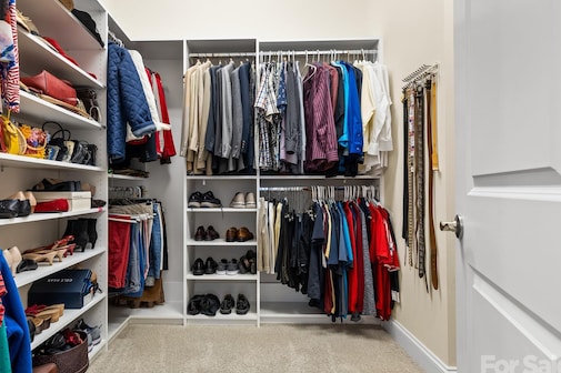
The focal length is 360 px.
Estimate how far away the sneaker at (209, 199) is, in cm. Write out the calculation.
Opposite edges: (200, 204), (221, 204)
Real size across the line of sight ~ 17.1 cm
Size in the image = 221 - 200 = 21 px
Depth = focal length * real size / size in the image = 360 * 17.1 / 21 = 293.1 cm
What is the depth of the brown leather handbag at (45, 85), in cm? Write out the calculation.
Opposite edges: (22, 77), (76, 104)
Real size across the line of sight ~ 30.2 cm
Size in the image = sqrt((76 - 22)**2 + (104 - 77)**2) = 60 px
Depth = focal length * real size / size in the image = 360 * 30.2 / 60 = 181.2 cm
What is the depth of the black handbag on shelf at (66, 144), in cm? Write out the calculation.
Opposite edges: (43, 124), (96, 164)
Real size across the line of sight ~ 37.6 cm
Size in the image = sqrt((96 - 43)**2 + (164 - 124)**2) = 66 px
Depth = focal length * real size / size in the image = 360 * 37.6 / 66 = 205.1 cm
